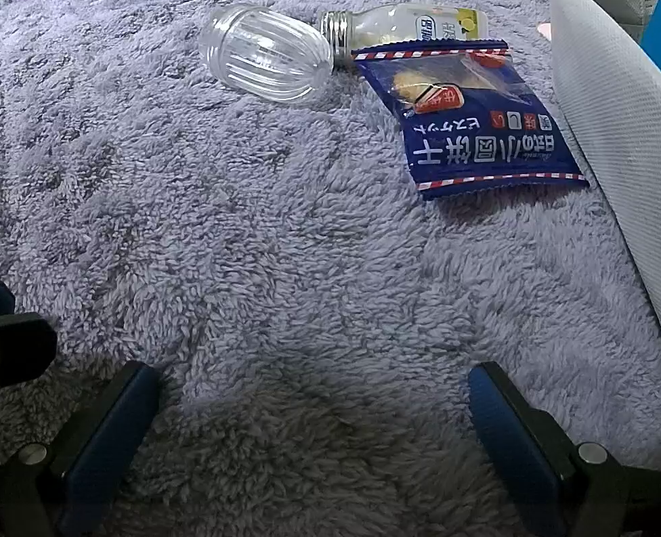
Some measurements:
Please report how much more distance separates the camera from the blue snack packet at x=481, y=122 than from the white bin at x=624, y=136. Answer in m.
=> 0.032 meters
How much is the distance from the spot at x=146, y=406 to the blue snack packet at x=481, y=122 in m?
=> 0.135 meters
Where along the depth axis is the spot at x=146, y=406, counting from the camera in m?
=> 0.091 meters
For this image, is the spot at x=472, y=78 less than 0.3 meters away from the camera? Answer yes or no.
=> Yes
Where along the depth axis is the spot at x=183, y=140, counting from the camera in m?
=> 0.153 meters
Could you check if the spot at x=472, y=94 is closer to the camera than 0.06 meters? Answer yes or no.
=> No
